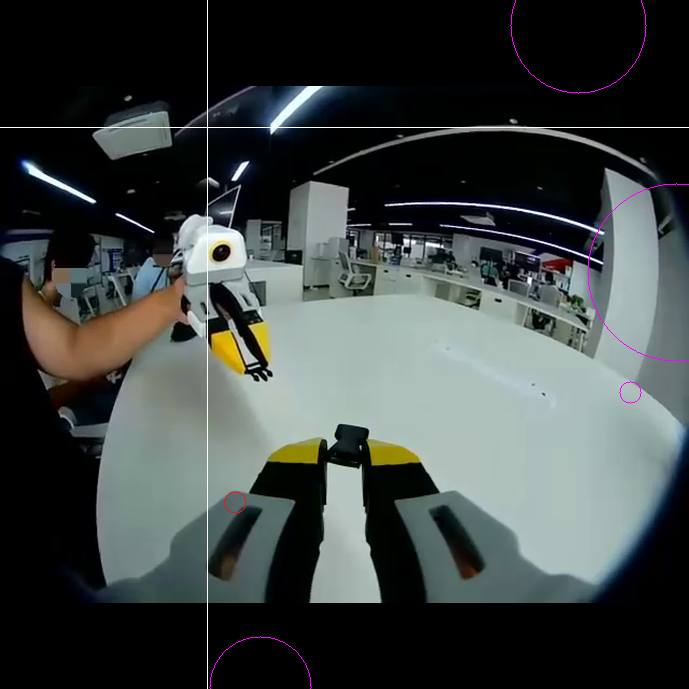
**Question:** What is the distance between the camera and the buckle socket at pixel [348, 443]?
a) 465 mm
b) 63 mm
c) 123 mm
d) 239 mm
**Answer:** c

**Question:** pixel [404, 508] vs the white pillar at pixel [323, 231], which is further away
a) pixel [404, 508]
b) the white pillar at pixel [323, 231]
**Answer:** b

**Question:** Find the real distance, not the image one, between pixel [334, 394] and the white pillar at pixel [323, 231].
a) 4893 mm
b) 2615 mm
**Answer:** a

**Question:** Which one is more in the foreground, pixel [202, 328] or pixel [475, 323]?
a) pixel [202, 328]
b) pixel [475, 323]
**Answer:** a

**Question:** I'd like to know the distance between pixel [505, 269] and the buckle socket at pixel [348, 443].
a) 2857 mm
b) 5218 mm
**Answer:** b

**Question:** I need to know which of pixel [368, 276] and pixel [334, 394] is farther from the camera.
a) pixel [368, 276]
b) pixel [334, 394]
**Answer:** a

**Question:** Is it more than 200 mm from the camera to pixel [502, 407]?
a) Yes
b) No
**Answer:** a

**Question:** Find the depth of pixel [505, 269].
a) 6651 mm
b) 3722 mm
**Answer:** b

